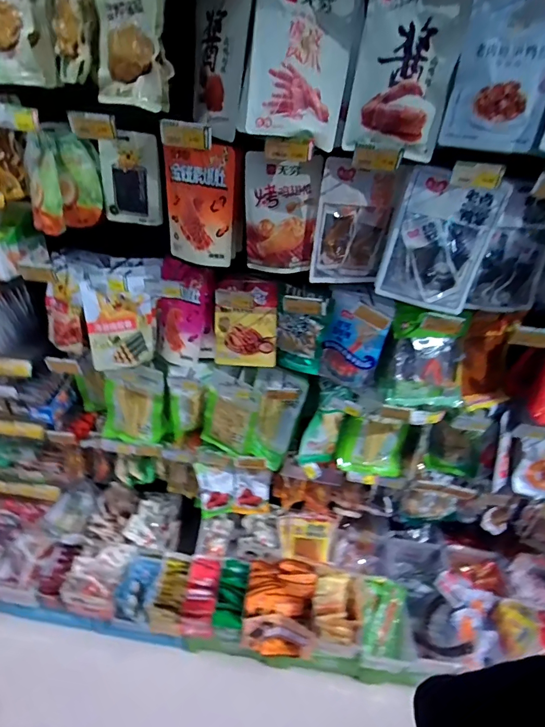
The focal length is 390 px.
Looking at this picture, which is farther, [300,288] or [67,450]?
[67,450]

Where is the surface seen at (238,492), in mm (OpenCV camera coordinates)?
(-107, 408, 1244)

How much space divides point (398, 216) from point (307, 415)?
0.615 m

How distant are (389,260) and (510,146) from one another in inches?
11.21

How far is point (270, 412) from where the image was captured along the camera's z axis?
1177mm

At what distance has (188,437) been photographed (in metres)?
1.222

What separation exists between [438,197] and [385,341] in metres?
0.342

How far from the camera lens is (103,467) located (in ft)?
4.193

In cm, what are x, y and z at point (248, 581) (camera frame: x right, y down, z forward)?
(-7.7, 70.7, 126.9)

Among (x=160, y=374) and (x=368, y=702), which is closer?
(x=160, y=374)

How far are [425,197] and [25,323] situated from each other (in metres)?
1.113

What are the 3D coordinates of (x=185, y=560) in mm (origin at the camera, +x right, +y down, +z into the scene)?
(-289, 655, 1304)

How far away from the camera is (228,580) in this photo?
4.126 feet

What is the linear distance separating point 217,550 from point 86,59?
1400 millimetres

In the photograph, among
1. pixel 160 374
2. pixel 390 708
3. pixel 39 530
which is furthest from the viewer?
pixel 39 530

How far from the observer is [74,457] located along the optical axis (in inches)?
48.77

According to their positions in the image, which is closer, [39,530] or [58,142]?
[58,142]

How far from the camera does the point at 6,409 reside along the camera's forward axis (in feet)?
3.846

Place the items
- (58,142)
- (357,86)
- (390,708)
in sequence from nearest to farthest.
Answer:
(357,86), (58,142), (390,708)

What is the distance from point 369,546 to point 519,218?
1167mm

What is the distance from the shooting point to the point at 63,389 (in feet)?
3.883

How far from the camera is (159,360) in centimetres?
114.2

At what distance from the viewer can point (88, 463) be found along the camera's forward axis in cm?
127.1
